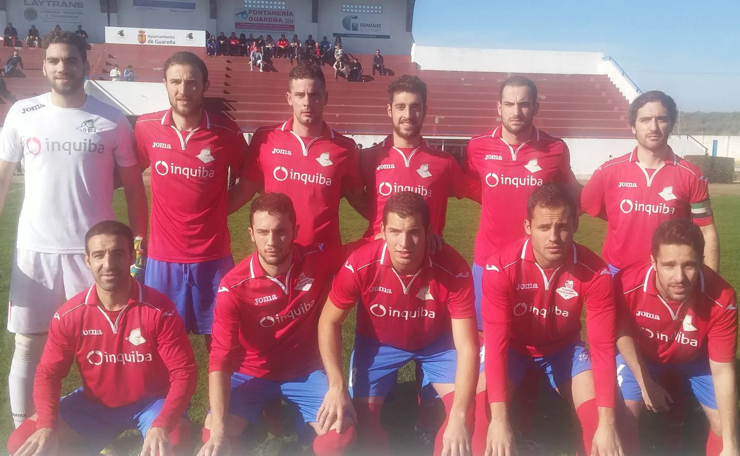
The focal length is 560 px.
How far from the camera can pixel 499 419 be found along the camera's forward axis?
2.60 m

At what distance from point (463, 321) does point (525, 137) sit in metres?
1.33

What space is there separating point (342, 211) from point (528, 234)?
8.64 meters

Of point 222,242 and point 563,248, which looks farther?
point 222,242

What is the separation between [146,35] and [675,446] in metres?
28.0

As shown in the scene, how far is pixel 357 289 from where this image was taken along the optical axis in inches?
114

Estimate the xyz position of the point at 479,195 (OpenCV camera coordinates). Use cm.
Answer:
(72, -21, 371)

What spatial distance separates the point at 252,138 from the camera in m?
3.64

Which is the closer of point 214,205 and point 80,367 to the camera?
point 80,367

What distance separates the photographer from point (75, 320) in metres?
2.72

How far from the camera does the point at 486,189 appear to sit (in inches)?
140

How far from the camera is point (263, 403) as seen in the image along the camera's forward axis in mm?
2975

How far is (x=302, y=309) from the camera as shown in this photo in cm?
300

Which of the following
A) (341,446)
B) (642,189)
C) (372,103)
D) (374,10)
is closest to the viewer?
(341,446)

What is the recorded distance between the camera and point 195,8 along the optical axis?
28.8 m

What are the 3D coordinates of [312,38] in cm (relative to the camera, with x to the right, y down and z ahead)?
(-297, -980, 2909)

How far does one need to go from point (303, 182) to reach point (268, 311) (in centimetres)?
84

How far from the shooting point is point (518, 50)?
27.8 meters

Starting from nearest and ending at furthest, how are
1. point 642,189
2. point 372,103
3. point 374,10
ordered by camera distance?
point 642,189 < point 372,103 < point 374,10

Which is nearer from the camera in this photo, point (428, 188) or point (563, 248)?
point (563, 248)

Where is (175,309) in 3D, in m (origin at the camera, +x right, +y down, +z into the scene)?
(-0.97, 0.41, 2.83)

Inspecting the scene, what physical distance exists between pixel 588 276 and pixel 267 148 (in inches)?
78.5

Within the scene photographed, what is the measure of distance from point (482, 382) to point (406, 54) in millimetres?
29051
